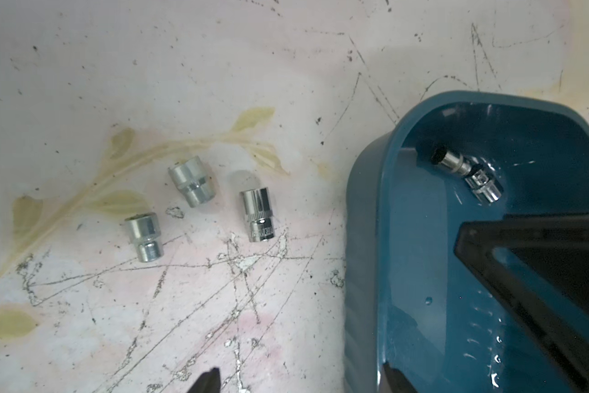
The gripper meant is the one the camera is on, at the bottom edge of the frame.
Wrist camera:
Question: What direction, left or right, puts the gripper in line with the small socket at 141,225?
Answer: Confirmed: left.

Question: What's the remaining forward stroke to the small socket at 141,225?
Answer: Approx. 7.8 cm.

